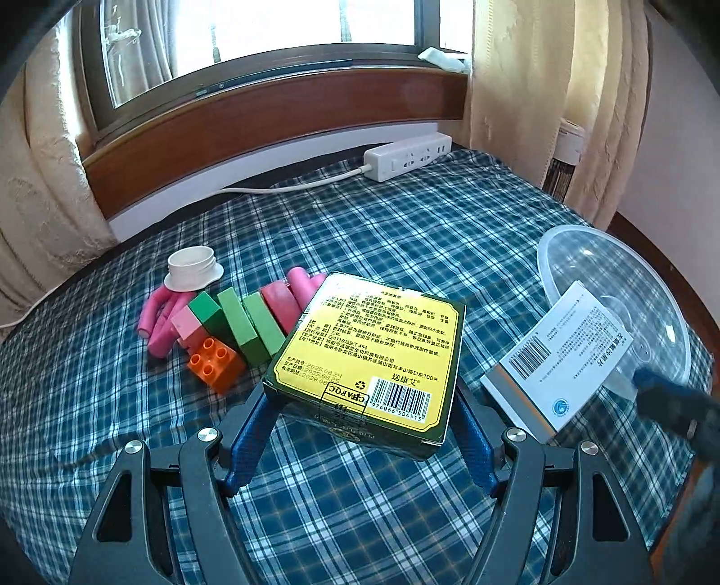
Q1. Checking: how far is the yellow box @ [373, 355] from my camera right now in inches? Reply in plain English.
A1. 3.8 inches.

Q2. Checking: how far is pixel [292, 114] from my camera right now in inches? Reply in plain English.
A2. 13.8 inches.

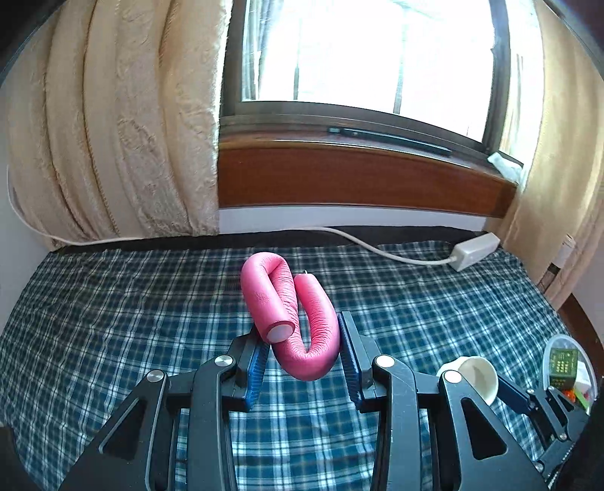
Q3. Checking: how far is the bent pink foam roller @ [291, 302] from my camera right now in inches? Reply in plain English.
A3. 4.6 inches.

Q4. Checking: how far is pixel [311, 233] from my camera right now in inches? Reply in plain English.
A4. 16.4 inches.

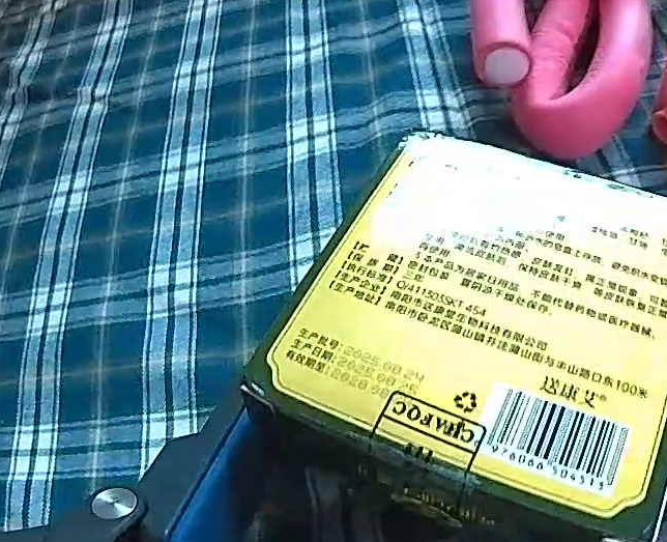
Q5. Checking: how far is the pink roller @ [563, 56] from my camera right now in inches? Reply in plain English.
A5. 6.0 inches.

Q6. Checking: how far is pixel [305, 237] from my camera right now in inches? Reply in plain English.
A6. 6.1 inches.

